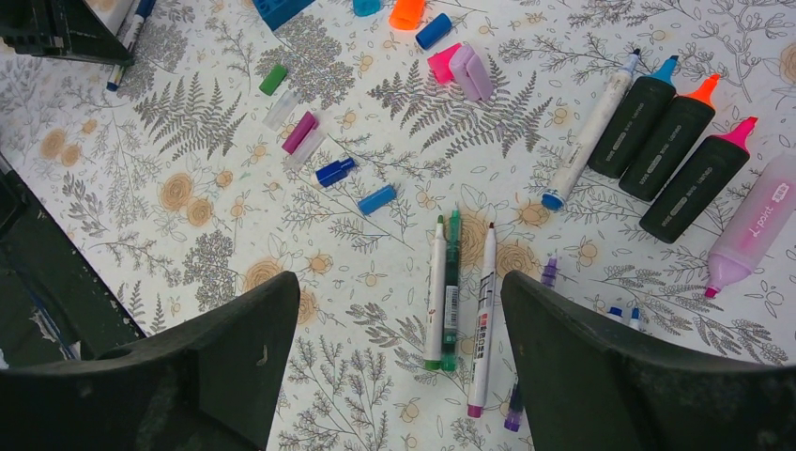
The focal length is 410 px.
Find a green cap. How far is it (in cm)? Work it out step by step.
Location: (269, 85)
Edges: (263, 92), (283, 66)
Size in pixels = sqrt((283 - 263)**2 + (92 - 66)**2) = 33 px
Actual size ~ 3.2 cm
Distance = focal length * actual size / size in pixels = 410 * 3.2 / 33 = 39.8 cm
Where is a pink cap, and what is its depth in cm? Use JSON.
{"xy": [473, 411], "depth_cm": 26.5}
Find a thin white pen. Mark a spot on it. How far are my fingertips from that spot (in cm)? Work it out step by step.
Where the fingertips would meet: at (399, 280), depth ~ 14.9 cm
Thin white pen: at (479, 384), depth ~ 26.7 cm
Ahead = object depth - fingertip depth = 26.7 - 14.9 = 11.8 cm
Right of the fingertips ~ 5.2 cm
Down from the fingertips ~ 8.4 cm
Total distance = sqrt(ahead**2 + right**2 + down**2) = sqrt(11.8**2 + 5.2**2 + 8.4**2) = 15.4 cm
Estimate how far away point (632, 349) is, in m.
0.075
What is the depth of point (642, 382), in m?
0.062
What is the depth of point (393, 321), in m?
0.305
